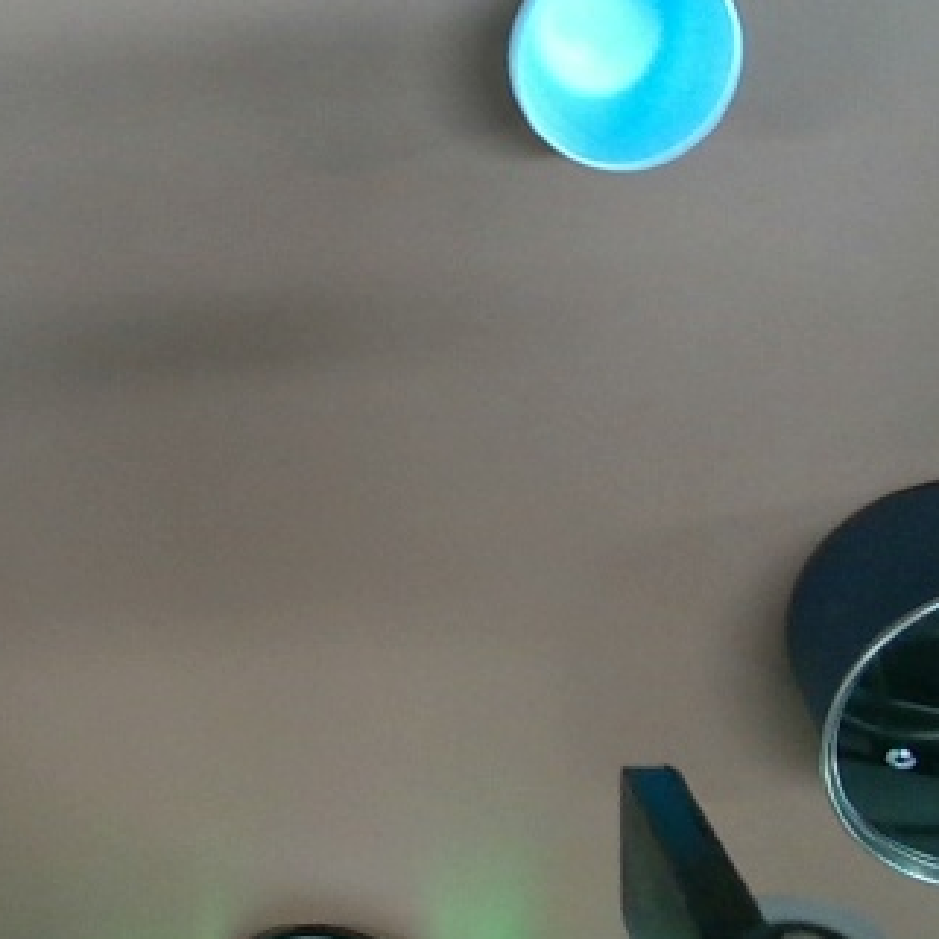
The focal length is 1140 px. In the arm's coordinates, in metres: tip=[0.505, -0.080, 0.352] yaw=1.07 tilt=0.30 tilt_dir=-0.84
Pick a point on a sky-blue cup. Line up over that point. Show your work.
Sky-blue cup: pixel (630, 33)
Going straight down, the gripper lands at: (413, 199)
Gap right in the picture ≈ 0.085 m
Gap up in the picture ≈ 0.069 m
Picture right, in the arm's axes = (cos(yaw), sin(yaw)) = (cos(1.07), sin(1.07)) = (0.480, 0.877)
Picture up, in the arm's axes = (-sin(yaw), cos(yaw)) = (-0.877, 0.480)
Move = gap right × picture right + gap up × picture up = 0.085 × (0.480, 0.877) + 0.069 × (-0.877, 0.480) = (-0.020, 0.108) m
Target = tip + move = (0.505, -0.080) + (-0.020, 0.108) = (0.485, 0.028) m
Length of the move = √((-0.020)² + 0.108²) = 0.110 m
Lined up to begin with (within 0.02 m)? 0.110 ≥ 0.02, so no
